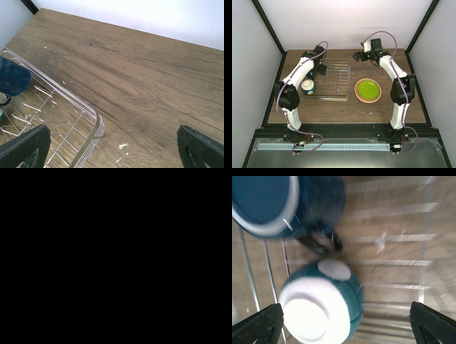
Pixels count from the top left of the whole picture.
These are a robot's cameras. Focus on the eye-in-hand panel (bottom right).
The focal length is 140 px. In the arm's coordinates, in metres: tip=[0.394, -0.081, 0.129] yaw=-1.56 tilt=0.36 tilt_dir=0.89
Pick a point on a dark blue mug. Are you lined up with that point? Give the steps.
Dark blue mug: at (263, 200)
Spot straight below the gripper: (368, 267)
Gap right in the picture ≈ -0.065 m
Gap up in the picture ≈ 0.078 m
Picture right, in the arm's axes = (cos(yaw), sin(yaw)) = (cos(-1.56), sin(-1.56)) = (0.011, -1.000)
Picture up, in the arm's axes = (-sin(yaw), cos(yaw)) = (1.000, 0.011)
Move = gap right * picture right + gap up * picture up = -0.065 * (0.011, -1.000) + 0.078 * (1.000, 0.011) = (0.077, 0.066) m
New position = tip + move = (0.394, -0.081) + (0.077, 0.066) = (0.471, -0.015) m
Length of the move = sqrt(0.077^2 + 0.066^2) = 0.101 m
Lined up (within 0.02 m)? 0.101 >= 0.02, so no
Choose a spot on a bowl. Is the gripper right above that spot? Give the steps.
Bowl: at (319, 309)
Spot straight below the gripper: (368, 267)
Gap right in the picture ≈ -0.037 m
Gap up in the picture ≈ -0.023 m
Picture right, in the arm's axes = (cos(yaw), sin(yaw)) = (cos(-1.56), sin(-1.56)) = (0.011, -1.000)
Picture up, in the arm's axes = (-sin(yaw), cos(yaw)) = (1.000, 0.011)
Move = gap right * picture right + gap up * picture up = -0.037 * (0.011, -1.000) + (-0.023) * (1.000, 0.011) = (-0.023, 0.037) m
New position = tip + move = (0.394, -0.081) + (-0.023, 0.037) = (0.371, -0.044) m
Length of the move = sqrt((-0.023)^2 + 0.037^2) = 0.044 m
Lined up (within 0.02 m)? 0.044 >= 0.02, so no
